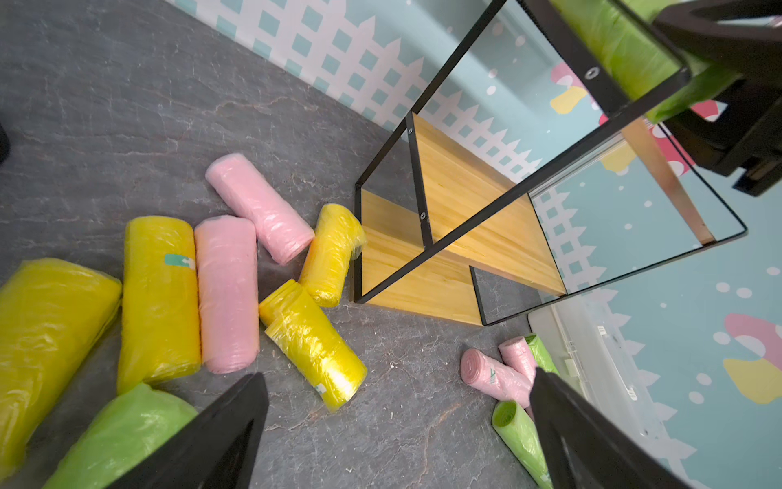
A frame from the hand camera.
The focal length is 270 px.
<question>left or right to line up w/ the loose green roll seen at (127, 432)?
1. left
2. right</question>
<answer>1</answer>
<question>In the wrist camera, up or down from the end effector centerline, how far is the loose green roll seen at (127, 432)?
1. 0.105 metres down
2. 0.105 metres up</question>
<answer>1</answer>
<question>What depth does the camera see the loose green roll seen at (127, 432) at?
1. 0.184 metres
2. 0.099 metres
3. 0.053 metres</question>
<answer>1</answer>
